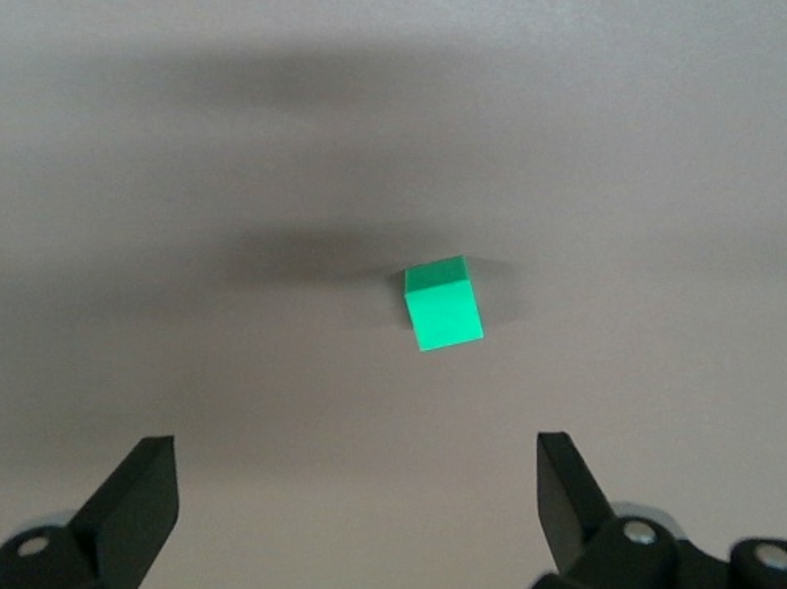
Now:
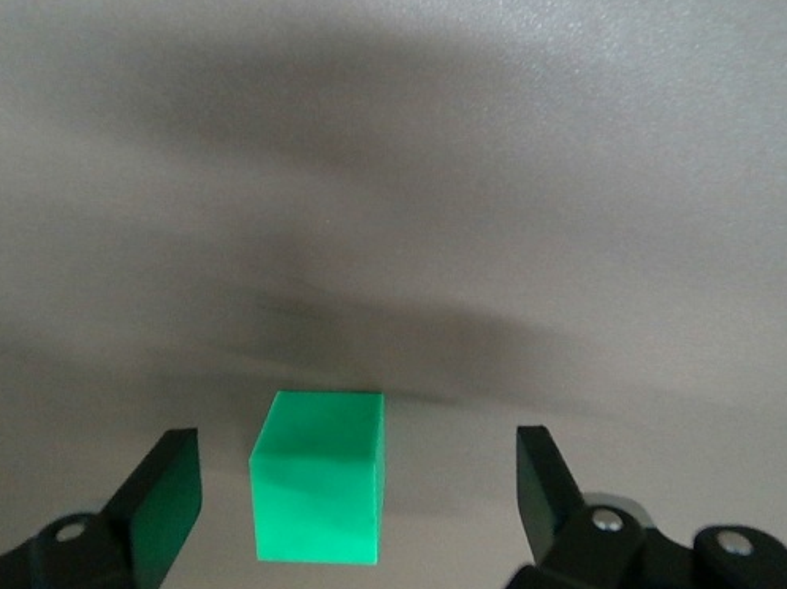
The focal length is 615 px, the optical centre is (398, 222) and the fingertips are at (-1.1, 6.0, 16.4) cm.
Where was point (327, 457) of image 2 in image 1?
[444, 284]
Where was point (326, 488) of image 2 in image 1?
[448, 300]
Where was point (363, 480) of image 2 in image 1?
[465, 291]
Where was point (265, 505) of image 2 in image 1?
[419, 316]
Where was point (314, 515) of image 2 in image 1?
[446, 317]
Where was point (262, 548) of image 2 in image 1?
[422, 342]
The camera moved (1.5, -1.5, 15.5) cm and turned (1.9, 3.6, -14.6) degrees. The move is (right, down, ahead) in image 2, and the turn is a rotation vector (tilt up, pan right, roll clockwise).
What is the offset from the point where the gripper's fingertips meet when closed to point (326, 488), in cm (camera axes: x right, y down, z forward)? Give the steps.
Same point in image 1: (448, 300)
Lens distortion: small
Without the rotation = (448, 300) rotated by (-1.9, -3.6, 14.6) degrees = (386, 326)
Shift in y = 326 - 488 = -162 px
Pixels from centre = 326 - 222 = 104 px
Depth = (focal length * move down - pixels from centre * move ahead) / shift = (615 * (-1.5) - 104 * 15.5) / (-162) = (-922.5 - 1612) / (-162) = -2534.5 / (-162) = 15.6 cm
Right of the camera = (x - centre x) * depth / focal length = (326 - 398) * 15.6 / 615 = -1.8 cm
Down from the camera = (y - centre y) * depth / focal length = (488 - 222) * 15.6 / 615 = 6.7 cm
From the fingertips = (right, down, depth) - fingertips = (-1.8, 6.7, 15.6) - (-1.1, 6.0, 16.4) = (-0.7, 0.7, -0.8) cm
Between the fingers? yes
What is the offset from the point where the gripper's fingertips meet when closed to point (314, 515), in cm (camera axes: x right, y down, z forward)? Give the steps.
Same point in image 1: (446, 317)
Lens distortion: small
Without the rotation = (446, 317) rotated by (-1.9, -3.6, 14.6) degrees = (380, 342)
Shift in y = 342 - 515 = -173 px
Pixels from centre = 342 - 222 = 120 px
Depth = (focal length * move down - pixels from centre * move ahead) / shift = (615 * (-1.5) - 120 * 15.5) / (-173) = (-922.5 - 1860) / (-173) = -2782.5 / (-173) = 16.1 cm
Right of the camera = (x - centre x) * depth / focal length = (314 - 398) * 16.1 / 615 = -2.2 cm
Down from the camera = (y - centre y) * depth / focal length = (515 - 222) * 16.1 / 615 = 7.7 cm
From the fingertips = (right, down, depth) - fingertips = (-2.2, 7.7, 16.1) - (-1.1, 6.0, 16.4) = (-1.1, 1.7, -0.3) cm
Between the fingers? maybe
